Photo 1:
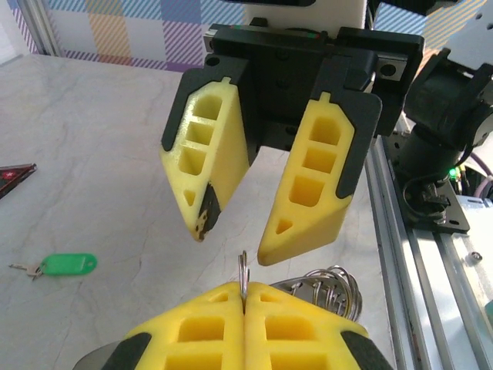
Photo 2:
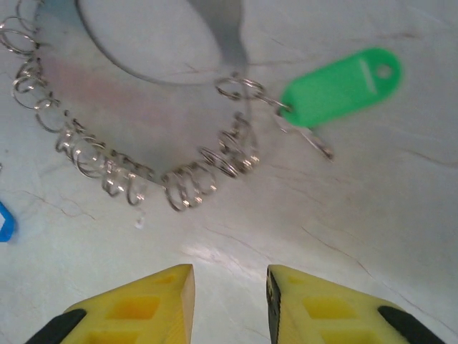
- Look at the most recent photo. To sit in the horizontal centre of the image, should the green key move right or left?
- Left
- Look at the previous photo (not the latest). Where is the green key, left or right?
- Left
